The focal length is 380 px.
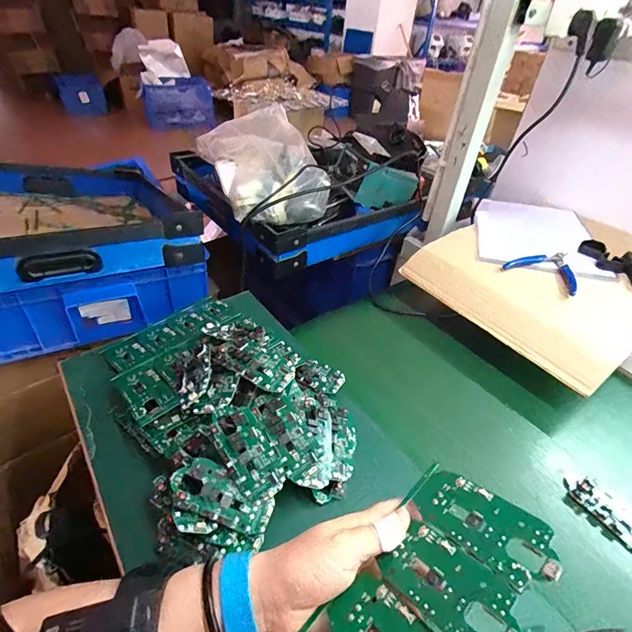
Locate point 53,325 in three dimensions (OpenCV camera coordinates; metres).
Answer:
(-0.439, 0.016, 0.641)

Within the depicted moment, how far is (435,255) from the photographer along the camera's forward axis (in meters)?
0.66

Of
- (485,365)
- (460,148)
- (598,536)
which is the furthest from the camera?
(460,148)

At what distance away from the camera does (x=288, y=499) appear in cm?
39.7

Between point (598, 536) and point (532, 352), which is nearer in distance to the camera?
point (598, 536)

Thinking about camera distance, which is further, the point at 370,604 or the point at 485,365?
the point at 485,365

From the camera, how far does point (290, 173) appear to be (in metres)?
0.71

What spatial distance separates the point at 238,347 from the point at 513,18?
2.058ft

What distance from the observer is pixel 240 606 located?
0.860ft

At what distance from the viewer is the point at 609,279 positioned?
0.61 meters

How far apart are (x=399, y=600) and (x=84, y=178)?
3.560ft

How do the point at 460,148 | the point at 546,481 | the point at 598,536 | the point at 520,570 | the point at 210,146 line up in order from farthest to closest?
the point at 210,146, the point at 460,148, the point at 546,481, the point at 598,536, the point at 520,570

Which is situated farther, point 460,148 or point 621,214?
point 621,214

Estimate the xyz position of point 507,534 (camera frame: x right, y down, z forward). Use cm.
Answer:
(12.8, 14.5, 25.5)

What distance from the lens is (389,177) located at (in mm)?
773

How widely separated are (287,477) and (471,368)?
36.0 centimetres

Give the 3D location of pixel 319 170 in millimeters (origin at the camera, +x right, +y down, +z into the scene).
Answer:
(6, -290, 763)

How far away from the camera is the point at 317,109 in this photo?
1.02 meters

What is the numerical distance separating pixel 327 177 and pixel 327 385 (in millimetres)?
442

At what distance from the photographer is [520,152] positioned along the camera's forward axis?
86.2 centimetres

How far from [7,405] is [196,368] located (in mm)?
490

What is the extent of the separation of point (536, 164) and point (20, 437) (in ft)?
3.95

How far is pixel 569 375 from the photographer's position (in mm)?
518
